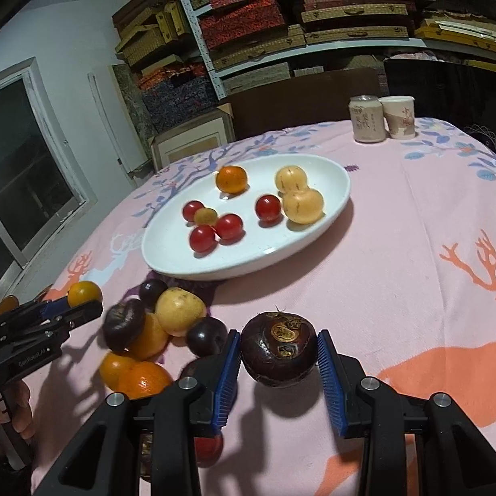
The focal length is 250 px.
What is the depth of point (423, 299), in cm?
15.8
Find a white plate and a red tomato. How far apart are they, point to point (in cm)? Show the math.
White plate: pixel (167, 253), depth ≈ 27.6 cm
Red tomato: pixel (268, 206), depth ≈ 25.3 cm
Difference across the image ≈ 13.1 cm
Depth difference = 27.6 - 25.3 = 2.3 cm
Distance = √(difference across the image² + depth difference²) = √(13.1² + 2.3²) = 13.3 cm
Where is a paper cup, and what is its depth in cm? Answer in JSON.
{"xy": [398, 108], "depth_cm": 34.4}
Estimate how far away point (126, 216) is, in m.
0.463
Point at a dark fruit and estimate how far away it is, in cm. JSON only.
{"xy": [277, 342], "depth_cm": 10.9}
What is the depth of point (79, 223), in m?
1.058
